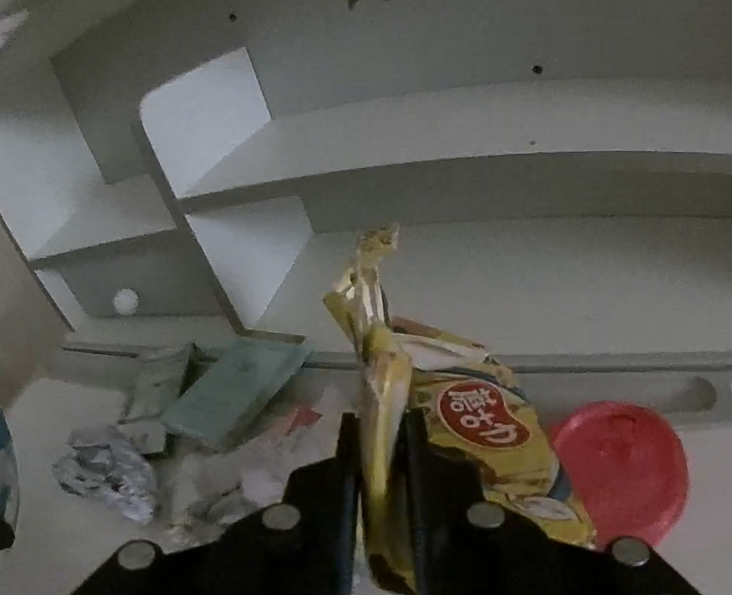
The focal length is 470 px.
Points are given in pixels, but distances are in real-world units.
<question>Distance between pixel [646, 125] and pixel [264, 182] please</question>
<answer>21.1 centimeters.</answer>
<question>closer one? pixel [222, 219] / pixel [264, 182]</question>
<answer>Pixel [264, 182].</answer>
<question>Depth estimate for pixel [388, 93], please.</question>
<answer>34.1 centimeters.</answer>
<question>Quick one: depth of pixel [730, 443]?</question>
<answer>18.0 centimeters.</answer>
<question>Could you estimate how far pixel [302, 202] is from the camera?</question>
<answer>43.1 centimeters.</answer>
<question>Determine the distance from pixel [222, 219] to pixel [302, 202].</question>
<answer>11.8 centimeters.</answer>
